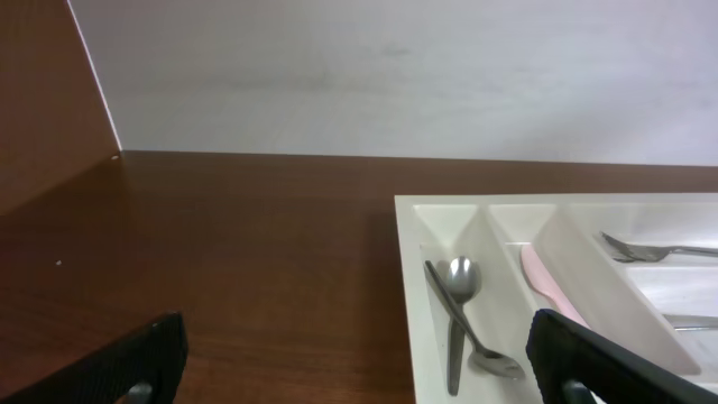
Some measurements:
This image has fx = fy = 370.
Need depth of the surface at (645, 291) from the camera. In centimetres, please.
roughly 32.8 cm
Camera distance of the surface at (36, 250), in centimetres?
roughly 41.8 cm
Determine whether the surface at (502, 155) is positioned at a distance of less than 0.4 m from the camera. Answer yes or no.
no
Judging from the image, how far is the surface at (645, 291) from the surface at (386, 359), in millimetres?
roughly 248 mm
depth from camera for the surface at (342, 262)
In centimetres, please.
roughly 38.5 cm
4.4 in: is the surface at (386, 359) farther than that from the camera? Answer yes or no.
yes
